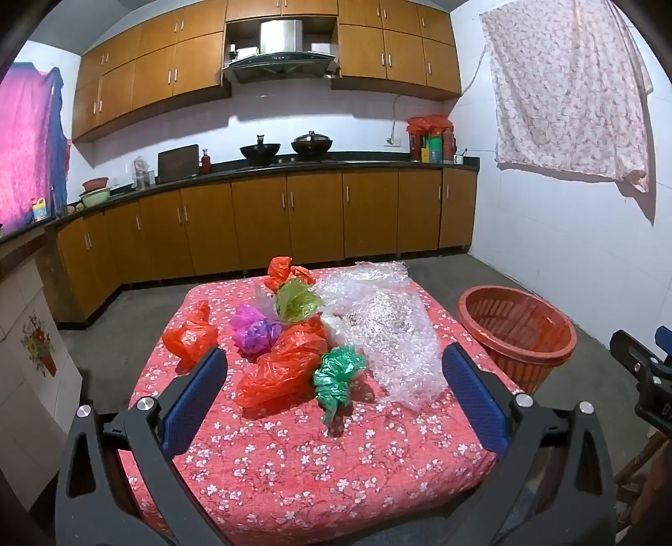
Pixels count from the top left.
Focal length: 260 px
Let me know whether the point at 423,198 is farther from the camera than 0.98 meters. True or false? true
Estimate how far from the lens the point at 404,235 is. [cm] around 192.9 centimeters
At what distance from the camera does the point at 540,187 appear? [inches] around 47.6 inches
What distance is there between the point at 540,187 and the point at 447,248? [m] around 1.057 meters
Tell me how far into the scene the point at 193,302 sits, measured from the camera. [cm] around 53.5 centimeters
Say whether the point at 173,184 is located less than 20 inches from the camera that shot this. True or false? false
